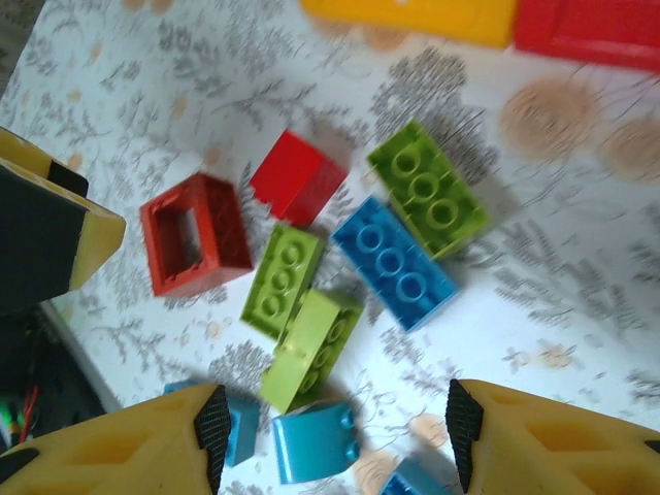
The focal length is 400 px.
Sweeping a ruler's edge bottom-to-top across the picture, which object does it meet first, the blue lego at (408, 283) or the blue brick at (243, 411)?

The blue brick.

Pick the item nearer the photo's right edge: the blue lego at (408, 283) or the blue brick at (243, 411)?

The blue lego.

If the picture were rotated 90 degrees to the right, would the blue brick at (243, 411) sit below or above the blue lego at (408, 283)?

Above.

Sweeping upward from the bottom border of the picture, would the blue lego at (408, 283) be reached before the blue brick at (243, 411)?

No.

